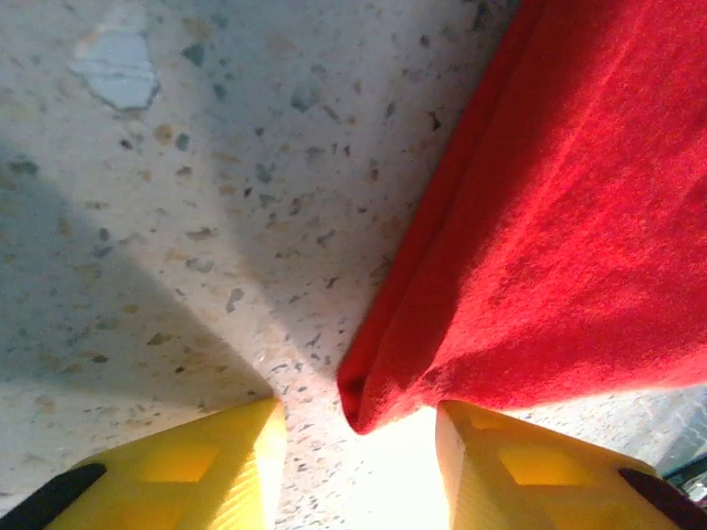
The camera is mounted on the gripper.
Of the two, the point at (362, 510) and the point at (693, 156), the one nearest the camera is the point at (693, 156).
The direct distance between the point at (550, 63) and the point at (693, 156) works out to 5.6 cm.
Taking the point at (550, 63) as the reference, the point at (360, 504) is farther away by 7.9 cm.
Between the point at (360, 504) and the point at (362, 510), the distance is 0.6 cm.
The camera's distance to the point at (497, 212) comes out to 7.5 cm.
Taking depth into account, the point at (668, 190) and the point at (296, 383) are 9.6 cm apart.
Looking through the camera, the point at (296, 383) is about 9.1 cm away.
